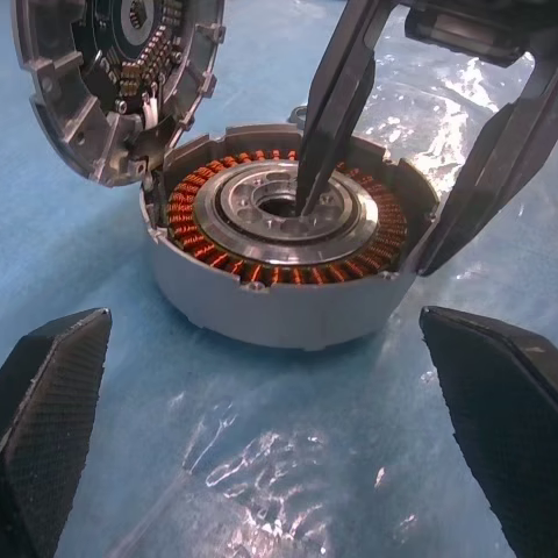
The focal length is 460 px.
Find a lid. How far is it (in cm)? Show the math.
Pixel: (514, 144)
Edge pixels: (481, 132), (542, 165)
Size in the image = sqrt((542 - 481)^2 + (165 - 132)^2) = 69 px
True size: about 1.7 cm
Depth = focal length * true size / size in the image = 460 * 1.7 / 69 = 11.3 cm
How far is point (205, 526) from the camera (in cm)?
10.9
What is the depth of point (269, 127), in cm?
17.1
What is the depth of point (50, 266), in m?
0.162
